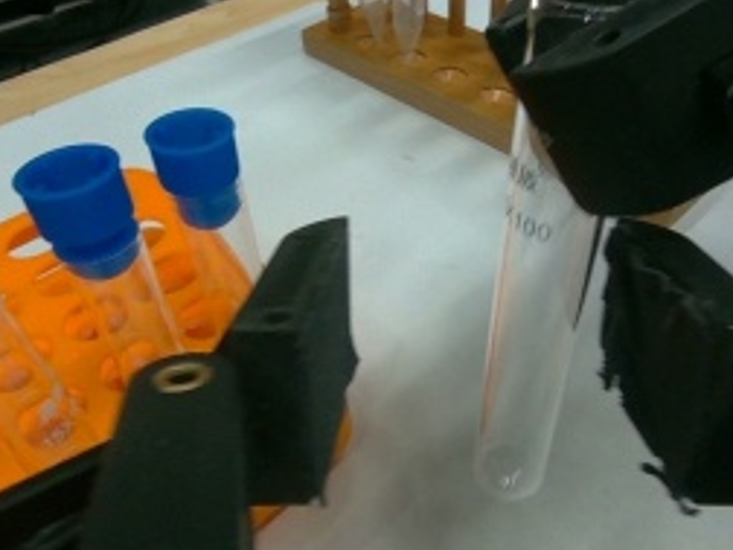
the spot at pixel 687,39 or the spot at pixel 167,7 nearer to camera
the spot at pixel 687,39

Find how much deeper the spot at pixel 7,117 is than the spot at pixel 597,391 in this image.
approx. 7.6 in

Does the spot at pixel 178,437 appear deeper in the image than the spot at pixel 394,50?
no

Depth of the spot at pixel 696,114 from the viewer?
approx. 2.7 in

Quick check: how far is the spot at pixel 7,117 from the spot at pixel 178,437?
approx. 15.8 in

